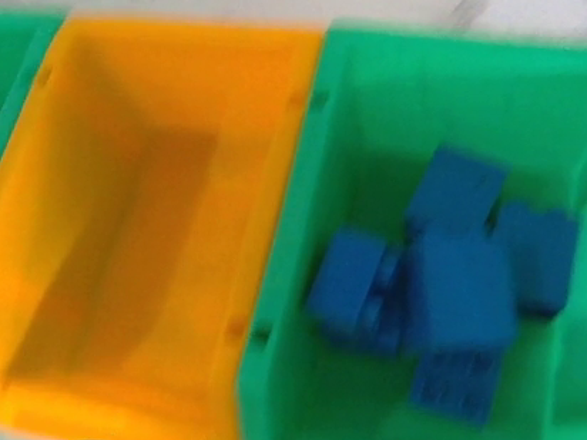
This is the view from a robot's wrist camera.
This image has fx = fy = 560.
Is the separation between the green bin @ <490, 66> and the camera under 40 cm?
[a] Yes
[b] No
a
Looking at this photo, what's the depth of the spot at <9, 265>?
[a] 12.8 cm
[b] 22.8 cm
b
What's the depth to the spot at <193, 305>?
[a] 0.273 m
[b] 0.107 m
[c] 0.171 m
a
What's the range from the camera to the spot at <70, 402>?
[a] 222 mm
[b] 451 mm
a
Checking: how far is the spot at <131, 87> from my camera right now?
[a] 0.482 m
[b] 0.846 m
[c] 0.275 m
c
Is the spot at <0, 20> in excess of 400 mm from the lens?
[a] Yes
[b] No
b
